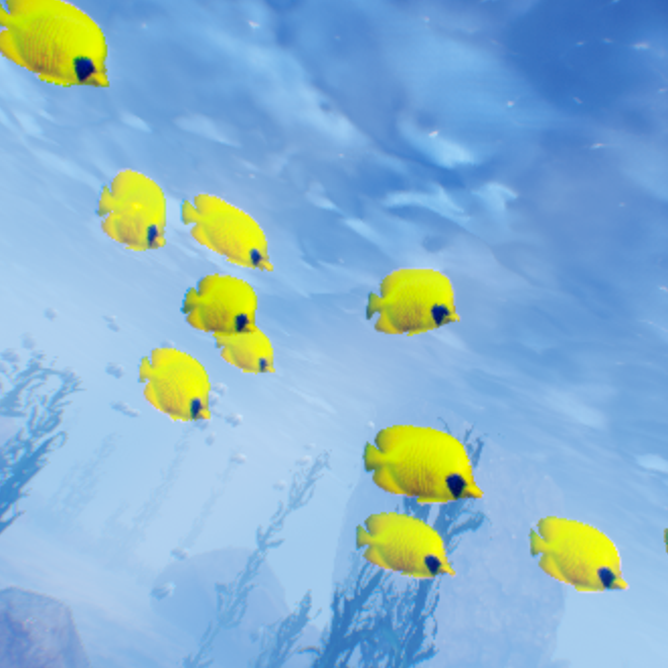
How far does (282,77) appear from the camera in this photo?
14259 mm

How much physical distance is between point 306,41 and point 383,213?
5.01 m

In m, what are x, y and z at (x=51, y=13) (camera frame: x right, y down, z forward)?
(-1.22, -1.42, 3.11)

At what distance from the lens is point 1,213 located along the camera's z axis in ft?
123

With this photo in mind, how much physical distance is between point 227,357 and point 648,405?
54.9 ft

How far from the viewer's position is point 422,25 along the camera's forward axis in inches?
431

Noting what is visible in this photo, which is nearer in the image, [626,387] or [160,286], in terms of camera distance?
[626,387]

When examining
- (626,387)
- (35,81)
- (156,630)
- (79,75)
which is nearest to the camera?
(79,75)

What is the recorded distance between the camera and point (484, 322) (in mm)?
19043

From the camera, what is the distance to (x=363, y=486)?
105 ft

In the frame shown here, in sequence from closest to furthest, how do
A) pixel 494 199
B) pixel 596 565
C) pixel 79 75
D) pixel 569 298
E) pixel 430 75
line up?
1. pixel 79 75
2. pixel 596 565
3. pixel 430 75
4. pixel 494 199
5. pixel 569 298

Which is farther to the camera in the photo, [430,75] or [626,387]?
[626,387]

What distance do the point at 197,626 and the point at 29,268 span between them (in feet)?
98.1

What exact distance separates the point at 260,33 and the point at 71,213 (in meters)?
20.1

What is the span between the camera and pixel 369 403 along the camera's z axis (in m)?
33.5

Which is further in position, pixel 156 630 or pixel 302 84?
pixel 156 630

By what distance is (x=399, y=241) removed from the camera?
57.7 ft

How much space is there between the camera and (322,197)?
17.7 meters

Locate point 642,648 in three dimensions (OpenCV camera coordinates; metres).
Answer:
(32.45, 32.93, 63.33)

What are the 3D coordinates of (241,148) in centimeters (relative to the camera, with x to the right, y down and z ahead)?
(-230, -491, 1780)

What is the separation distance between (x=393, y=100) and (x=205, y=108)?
6.06m

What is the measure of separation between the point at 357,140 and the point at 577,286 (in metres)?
6.18

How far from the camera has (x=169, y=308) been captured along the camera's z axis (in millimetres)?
37177
